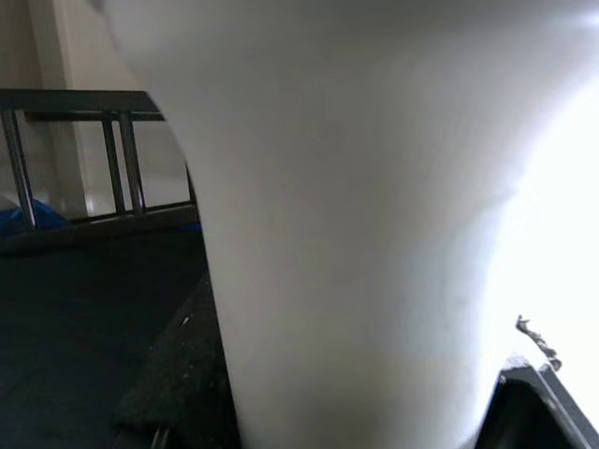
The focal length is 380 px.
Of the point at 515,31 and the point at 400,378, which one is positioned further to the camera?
the point at 400,378

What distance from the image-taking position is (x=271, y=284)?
6.2 centimetres

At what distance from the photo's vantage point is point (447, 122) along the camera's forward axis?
49 mm

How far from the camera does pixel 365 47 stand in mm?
47

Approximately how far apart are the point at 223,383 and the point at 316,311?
20 millimetres

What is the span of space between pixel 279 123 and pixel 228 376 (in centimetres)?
4.3

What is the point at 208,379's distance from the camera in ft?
0.20

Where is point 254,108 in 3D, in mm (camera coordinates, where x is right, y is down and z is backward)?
(-7, -15, -52)

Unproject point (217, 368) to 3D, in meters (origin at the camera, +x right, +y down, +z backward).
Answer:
(-0.014, 0.025, -0.063)

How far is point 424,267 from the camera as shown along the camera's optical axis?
58mm

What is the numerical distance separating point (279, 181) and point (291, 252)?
1.1cm

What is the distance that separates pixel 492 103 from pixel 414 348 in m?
0.04

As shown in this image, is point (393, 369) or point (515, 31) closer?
point (515, 31)

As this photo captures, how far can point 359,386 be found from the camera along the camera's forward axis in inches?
2.62

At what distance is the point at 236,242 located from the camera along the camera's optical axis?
6.3 cm

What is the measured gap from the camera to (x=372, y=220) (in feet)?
0.18

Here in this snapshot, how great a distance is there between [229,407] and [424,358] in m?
0.03

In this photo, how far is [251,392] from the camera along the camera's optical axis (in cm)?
6.4

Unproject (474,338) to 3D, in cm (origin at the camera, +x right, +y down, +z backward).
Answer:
(2.9, 2.0, -6.4)

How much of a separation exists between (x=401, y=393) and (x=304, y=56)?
57 millimetres
